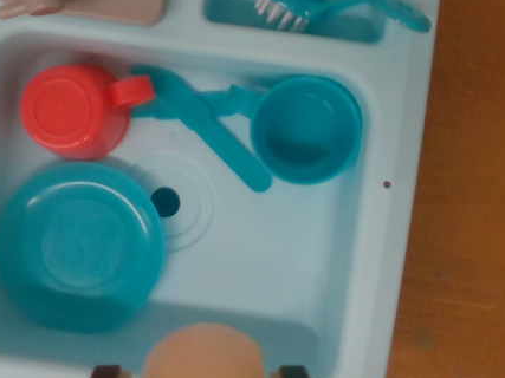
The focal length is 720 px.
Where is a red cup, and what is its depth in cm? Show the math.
Pixel: (75, 108)
Edges: (21, 98), (127, 122)
Apparent span = √((127 - 21)² + (122 - 98)²) = 109 px
Real span ≈ 6.2 cm
Depth = focal length × real span / apparent span = 720 × 6.2 / 109 = 41.0 cm
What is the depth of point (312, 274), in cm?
42.4
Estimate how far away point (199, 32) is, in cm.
36.3
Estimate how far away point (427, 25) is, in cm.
34.0
